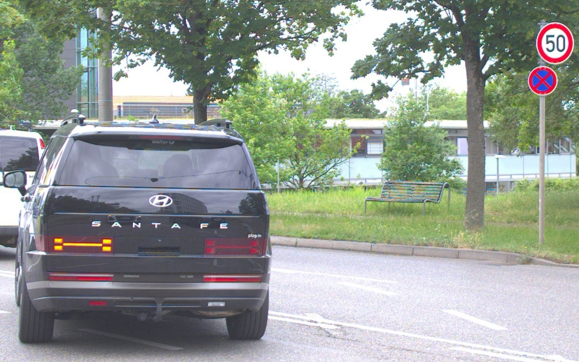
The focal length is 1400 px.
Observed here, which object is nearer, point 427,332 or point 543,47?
point 427,332

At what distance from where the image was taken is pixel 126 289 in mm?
9444

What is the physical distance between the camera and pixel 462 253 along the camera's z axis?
2065 cm

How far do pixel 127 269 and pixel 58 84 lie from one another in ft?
192

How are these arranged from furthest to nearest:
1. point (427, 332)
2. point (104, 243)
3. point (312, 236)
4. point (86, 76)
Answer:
point (86, 76) > point (312, 236) > point (427, 332) > point (104, 243)

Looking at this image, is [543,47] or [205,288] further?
[543,47]

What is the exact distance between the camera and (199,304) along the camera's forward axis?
9646 mm

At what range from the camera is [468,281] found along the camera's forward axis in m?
17.1

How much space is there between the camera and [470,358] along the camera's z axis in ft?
34.6

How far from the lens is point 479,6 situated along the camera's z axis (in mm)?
22047

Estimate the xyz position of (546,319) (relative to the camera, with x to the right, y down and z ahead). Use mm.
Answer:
(2373, 1274, 12898)

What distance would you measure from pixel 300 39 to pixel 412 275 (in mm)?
14395

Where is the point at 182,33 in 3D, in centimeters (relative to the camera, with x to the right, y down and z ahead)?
(-221, -304, 2895)

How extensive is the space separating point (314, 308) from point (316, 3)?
1371 centimetres

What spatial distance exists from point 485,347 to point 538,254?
8.68 m

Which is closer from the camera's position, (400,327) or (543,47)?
(400,327)

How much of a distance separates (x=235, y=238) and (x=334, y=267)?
9.64 meters

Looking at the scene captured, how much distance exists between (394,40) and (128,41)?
7257 mm

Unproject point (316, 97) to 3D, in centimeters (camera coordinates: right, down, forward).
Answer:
(143, -442, 7449)

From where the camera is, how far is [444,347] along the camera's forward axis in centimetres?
1107

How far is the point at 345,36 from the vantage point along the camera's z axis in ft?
88.7

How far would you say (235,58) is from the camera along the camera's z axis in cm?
2815

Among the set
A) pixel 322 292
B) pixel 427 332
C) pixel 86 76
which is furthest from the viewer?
pixel 86 76
